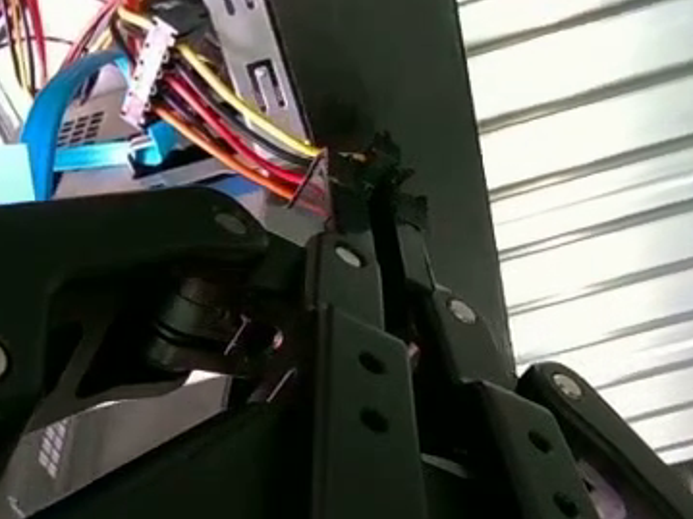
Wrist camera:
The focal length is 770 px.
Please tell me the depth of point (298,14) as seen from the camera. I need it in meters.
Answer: 0.151 meters
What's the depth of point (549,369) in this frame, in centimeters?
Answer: 12.5 centimeters
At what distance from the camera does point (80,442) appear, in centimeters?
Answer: 29.9 centimeters
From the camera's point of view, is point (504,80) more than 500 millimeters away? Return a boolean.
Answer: False
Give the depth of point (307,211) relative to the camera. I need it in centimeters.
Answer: 14.6 centimeters
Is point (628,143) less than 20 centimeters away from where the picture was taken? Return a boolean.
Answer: False
